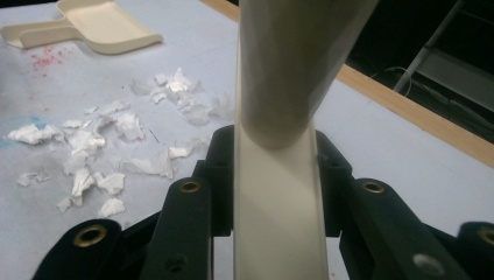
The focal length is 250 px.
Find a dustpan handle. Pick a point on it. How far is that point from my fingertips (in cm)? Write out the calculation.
Where the fingertips would meet: pixel (266, 154), depth: about 11.2 cm
Dustpan handle: pixel (29, 35), depth: about 34.1 cm
Forward = object depth - fingertip depth = 34.1 - 11.2 = 22.9 cm
Right of the fingertips: about -30.2 cm
Down from the fingertips: about -14.8 cm
Distance = sqrt(forward^2 + right^2 + down^2) = sqrt(22.9^2 + (-30.2)^2 + (-14.8)^2) = 40.7 cm
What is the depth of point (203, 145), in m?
0.28
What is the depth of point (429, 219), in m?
0.25
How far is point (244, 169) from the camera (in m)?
0.08
